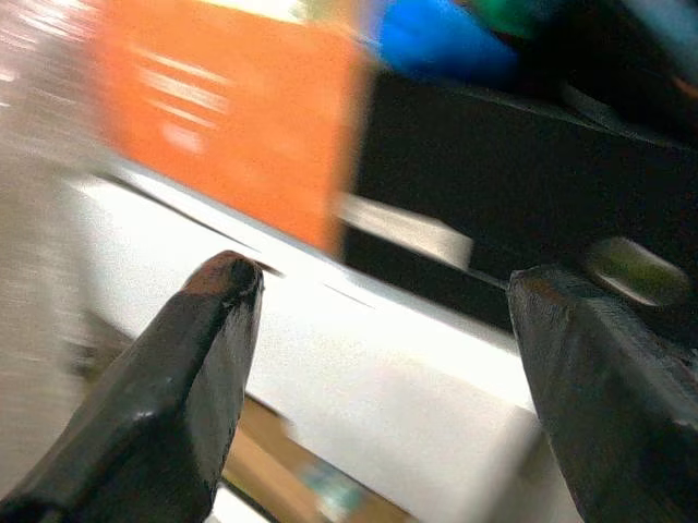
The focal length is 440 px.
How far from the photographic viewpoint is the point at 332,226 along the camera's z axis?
0.28 metres

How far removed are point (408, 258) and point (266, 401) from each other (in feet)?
0.63

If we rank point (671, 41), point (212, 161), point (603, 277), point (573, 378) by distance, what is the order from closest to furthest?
point (573, 378)
point (671, 41)
point (603, 277)
point (212, 161)

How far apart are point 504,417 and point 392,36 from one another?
0.686 feet

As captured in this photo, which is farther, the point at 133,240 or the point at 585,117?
the point at 133,240

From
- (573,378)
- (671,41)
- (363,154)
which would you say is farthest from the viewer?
(363,154)

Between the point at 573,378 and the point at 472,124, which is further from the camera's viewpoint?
the point at 472,124

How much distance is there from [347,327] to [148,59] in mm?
239

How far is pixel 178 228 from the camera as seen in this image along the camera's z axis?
0.33 m

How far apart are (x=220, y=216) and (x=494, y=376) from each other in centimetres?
22.4

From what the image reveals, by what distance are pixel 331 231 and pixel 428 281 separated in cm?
7.0

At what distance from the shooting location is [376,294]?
280 mm

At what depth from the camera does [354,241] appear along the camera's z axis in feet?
0.88

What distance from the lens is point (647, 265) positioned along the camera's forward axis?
18.6cm

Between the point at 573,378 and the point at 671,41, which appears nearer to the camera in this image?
the point at 573,378

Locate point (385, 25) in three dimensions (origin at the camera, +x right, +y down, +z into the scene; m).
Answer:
(0.016, -0.106, 0.198)

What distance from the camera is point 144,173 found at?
37.2 cm

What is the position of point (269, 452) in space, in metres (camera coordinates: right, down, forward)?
(-0.083, 0.200, 0.447)

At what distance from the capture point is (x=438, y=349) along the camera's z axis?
258 millimetres

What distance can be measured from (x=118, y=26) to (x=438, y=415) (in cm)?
35.2

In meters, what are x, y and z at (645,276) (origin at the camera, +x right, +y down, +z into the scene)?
(0.127, 0.008, 0.188)

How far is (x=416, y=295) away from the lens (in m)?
0.26

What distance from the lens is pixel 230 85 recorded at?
283 mm
